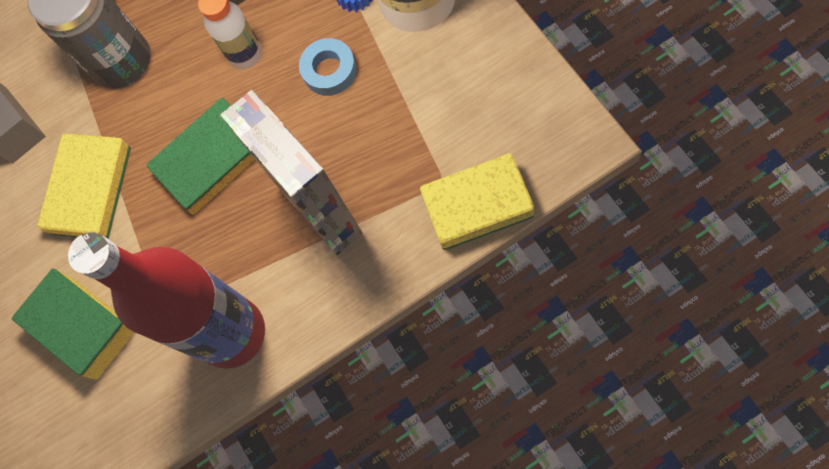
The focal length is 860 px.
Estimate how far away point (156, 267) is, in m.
0.672
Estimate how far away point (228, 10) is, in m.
0.890
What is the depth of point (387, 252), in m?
0.892
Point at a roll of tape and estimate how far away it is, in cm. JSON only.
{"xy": [322, 54], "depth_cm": 95.6}
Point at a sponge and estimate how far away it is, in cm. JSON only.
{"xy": [72, 324], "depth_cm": 87.1}
